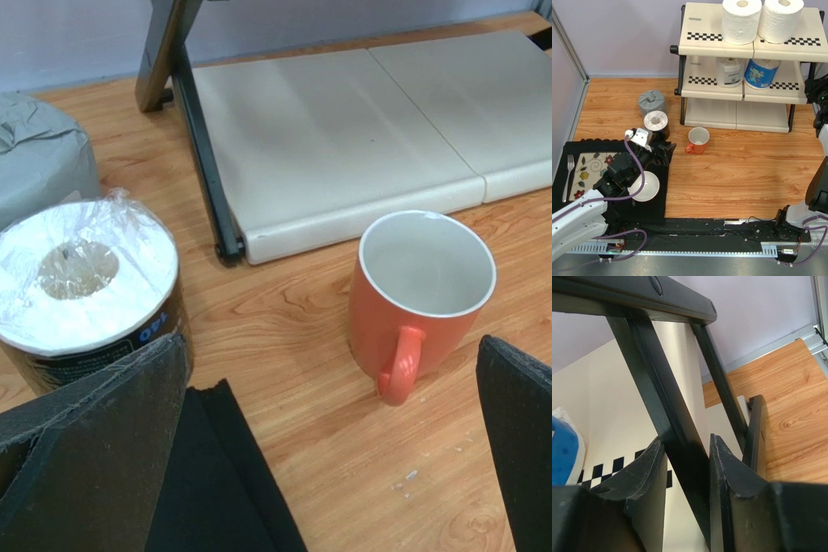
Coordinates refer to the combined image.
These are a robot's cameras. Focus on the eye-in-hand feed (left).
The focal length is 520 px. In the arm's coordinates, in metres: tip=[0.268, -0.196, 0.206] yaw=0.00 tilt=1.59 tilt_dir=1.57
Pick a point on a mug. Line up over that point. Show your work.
Mug: at (416, 325)
Going straight down, the gripper lands at: (296, 532)
Gap right in the image: about 0.057 m
Gap up in the image: about 0.087 m
Image right, in the arm's axes = (cos(yaw), sin(yaw)) = (cos(0.00), sin(0.00)) = (1.000, 0.000)
Image up, in the arm's axes = (-sin(yaw), cos(yaw)) = (0.000, 1.000)
Move = gap right * image right + gap up * image up = 0.057 * (1.000, 0.000) + 0.087 * (0.000, 1.000) = (0.057, 0.087) m
Target = tip + move = (0.268, -0.196) + (0.057, 0.087) = (0.325, -0.109) m
Length of the move = sqrt(0.057^2 + 0.087^2) = 0.104 m
Lined up before moving (within 0.02 m)? 0.104 >= 0.02, so no
